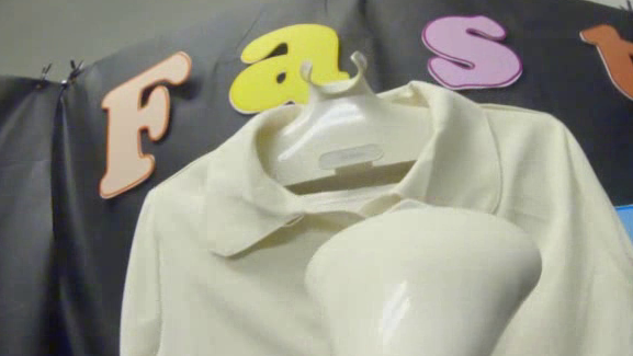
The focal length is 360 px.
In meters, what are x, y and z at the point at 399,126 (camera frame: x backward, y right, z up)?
(-0.256, 0.058, 0.044)

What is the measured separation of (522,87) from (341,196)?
1.595ft

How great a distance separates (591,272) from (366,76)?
0.49 metres

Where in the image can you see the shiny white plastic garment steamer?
(417, 334)

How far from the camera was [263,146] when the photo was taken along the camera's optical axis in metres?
0.28

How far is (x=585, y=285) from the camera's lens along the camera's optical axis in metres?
0.19

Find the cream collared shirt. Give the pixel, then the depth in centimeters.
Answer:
(214, 323), 22.3 centimeters

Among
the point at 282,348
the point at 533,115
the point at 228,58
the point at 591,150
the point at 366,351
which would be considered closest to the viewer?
the point at 366,351

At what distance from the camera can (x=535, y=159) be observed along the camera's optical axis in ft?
0.78

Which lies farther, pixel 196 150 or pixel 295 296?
pixel 196 150

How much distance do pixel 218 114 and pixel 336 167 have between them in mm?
424

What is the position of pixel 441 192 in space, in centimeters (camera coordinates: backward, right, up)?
(-22.5, 8.1, -0.9)

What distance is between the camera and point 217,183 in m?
0.26

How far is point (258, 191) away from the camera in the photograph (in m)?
0.24

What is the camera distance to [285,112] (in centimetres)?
29.6

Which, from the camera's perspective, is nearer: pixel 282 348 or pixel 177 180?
pixel 282 348

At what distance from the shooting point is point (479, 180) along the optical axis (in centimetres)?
22.9

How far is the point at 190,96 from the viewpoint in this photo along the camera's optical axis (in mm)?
635

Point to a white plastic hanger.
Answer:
(339, 142)

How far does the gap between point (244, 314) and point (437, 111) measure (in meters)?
0.21
